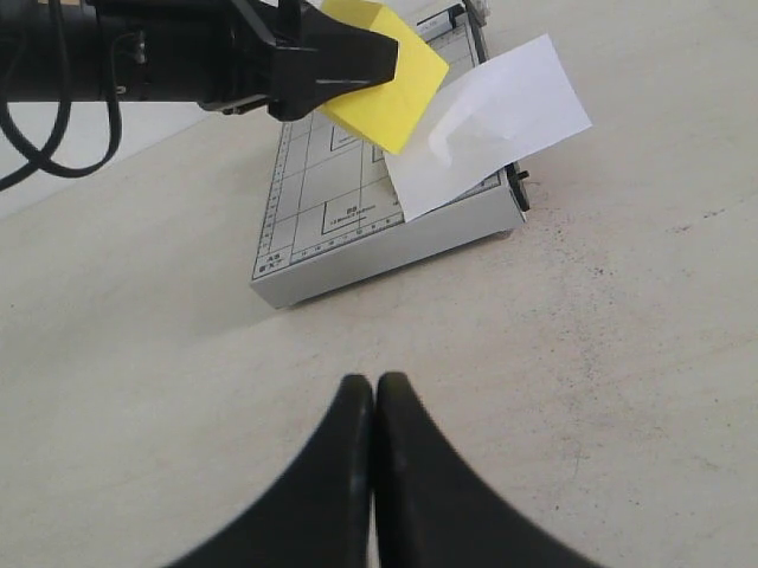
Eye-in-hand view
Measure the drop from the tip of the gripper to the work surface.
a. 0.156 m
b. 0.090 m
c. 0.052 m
a
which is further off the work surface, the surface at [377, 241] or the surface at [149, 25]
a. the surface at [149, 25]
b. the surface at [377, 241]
a
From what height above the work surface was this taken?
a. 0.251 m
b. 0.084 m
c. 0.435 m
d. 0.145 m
a
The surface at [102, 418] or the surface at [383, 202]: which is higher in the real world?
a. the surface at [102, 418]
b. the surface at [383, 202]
b
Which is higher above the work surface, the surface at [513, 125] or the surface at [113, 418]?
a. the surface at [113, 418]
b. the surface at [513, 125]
b
